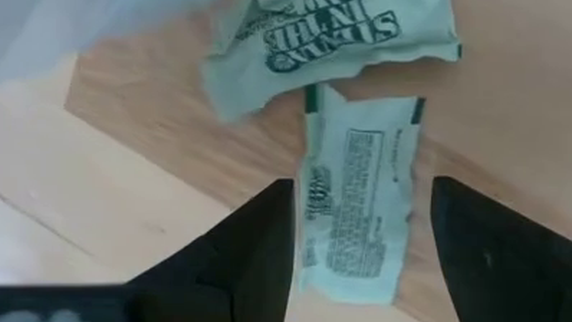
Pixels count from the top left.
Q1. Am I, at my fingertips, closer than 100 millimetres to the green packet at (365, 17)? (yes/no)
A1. yes

